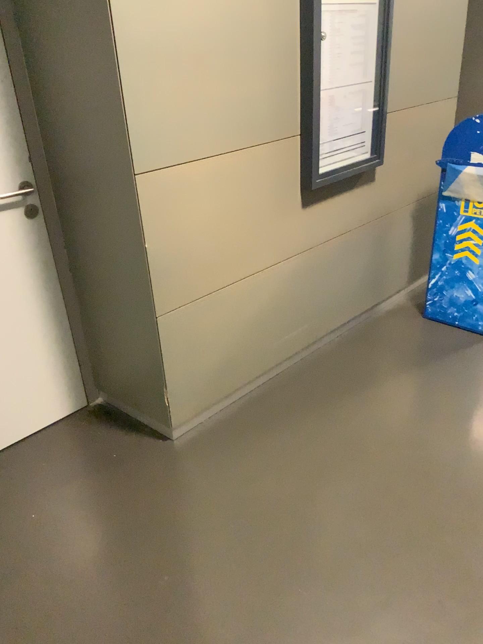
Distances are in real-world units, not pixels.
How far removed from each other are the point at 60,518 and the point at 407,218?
2294mm

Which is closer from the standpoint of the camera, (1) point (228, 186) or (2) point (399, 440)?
(1) point (228, 186)

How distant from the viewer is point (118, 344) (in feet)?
7.07

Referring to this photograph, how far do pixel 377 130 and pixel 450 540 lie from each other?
69.8 inches

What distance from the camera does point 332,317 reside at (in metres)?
2.77

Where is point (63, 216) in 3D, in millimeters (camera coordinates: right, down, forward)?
(-680, -378, 2061)

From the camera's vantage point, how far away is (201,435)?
7.32ft

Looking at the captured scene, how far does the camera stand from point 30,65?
1.81 m

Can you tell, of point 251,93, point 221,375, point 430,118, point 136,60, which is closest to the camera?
point 136,60

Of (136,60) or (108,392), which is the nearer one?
(136,60)

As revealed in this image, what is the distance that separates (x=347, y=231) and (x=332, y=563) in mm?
1548

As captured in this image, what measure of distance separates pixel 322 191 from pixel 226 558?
1.52 m

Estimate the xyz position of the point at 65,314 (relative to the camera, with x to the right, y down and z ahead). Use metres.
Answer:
(-0.72, 0.00, 2.22)

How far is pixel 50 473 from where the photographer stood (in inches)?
81.3

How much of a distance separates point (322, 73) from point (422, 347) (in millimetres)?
1409

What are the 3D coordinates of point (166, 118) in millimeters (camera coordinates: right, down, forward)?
(-237, -626, 1710)

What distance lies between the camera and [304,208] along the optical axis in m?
2.34

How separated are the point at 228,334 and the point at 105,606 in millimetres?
1083

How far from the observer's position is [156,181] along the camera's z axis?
1.75 meters

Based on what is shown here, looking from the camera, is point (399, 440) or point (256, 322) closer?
point (399, 440)

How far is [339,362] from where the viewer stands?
2.65m

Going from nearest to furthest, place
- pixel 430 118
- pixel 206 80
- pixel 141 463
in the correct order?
pixel 206 80
pixel 141 463
pixel 430 118

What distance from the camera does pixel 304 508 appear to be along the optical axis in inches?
72.8
